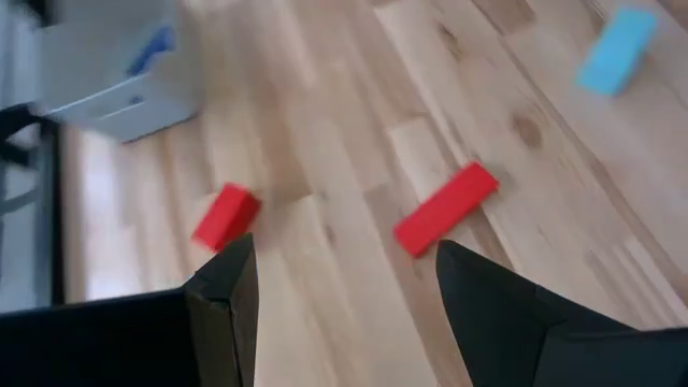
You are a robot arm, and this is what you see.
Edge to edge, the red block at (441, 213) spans 2.8 cm.
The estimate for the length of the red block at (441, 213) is 9.0 cm.
